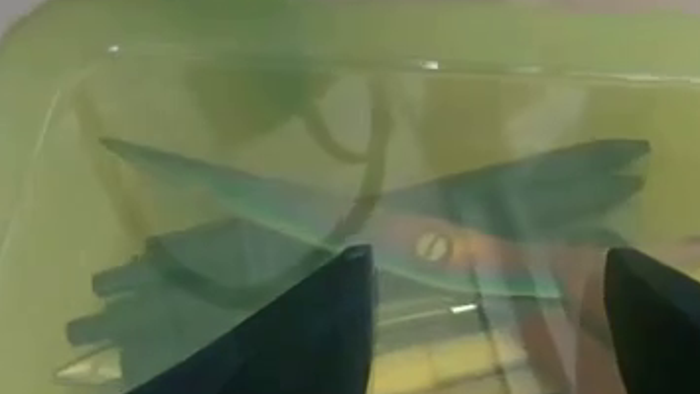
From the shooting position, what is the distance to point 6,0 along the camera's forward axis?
204 millimetres

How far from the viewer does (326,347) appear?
0.245 feet

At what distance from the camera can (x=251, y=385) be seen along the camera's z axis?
6.3 cm

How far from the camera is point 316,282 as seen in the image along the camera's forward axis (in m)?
0.091

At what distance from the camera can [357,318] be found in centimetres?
8.9
